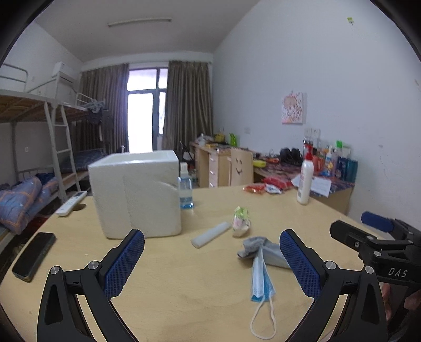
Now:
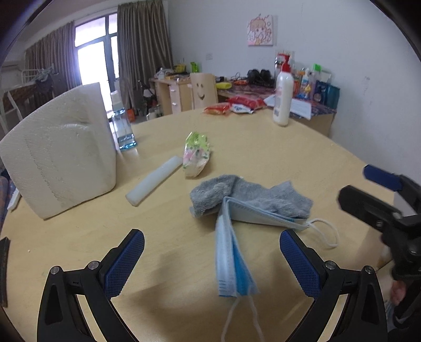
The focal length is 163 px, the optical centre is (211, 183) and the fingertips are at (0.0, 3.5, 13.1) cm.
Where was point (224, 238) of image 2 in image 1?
[258, 267]
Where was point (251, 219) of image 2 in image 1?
[276, 263]
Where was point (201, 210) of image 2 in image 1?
[249, 251]
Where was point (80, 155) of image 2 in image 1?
[166, 205]
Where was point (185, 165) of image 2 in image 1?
[234, 228]
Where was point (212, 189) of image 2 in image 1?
[256, 240]
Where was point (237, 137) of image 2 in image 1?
[269, 213]
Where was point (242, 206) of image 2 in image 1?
[270, 252]
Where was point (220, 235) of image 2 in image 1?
[256, 266]
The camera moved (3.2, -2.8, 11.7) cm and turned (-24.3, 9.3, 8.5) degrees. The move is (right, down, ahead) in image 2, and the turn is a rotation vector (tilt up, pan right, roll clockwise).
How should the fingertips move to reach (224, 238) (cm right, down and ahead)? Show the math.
Same point in image 1: (258, 267)
Lens distortion: too large to triangulate
Estimated depth ≈ 12.3 cm
Right of the camera ≈ 1.0 cm
Down from the camera ≈ 4.4 cm
Offset = (right, down, depth) − fingertips = (1.0, 4.4, 12.3) − (0.0, 3.5, 13.1) = (1.0, 0.9, -0.8) cm
Is that point where the fingertips would close? yes
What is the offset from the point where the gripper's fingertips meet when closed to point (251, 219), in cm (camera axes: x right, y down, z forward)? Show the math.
Same point in image 1: (276, 263)
Lens distortion: too large to triangulate
Estimated depth ≈ 15.3 cm
Right of the camera ≈ 3.9 cm
Down from the camera ≈ 3.6 cm
Offset = (right, down, depth) − fingertips = (3.9, 3.6, 15.3) − (0.0, 3.5, 13.1) = (3.9, 0.1, 2.2) cm
Is that point where the fingertips would close? no
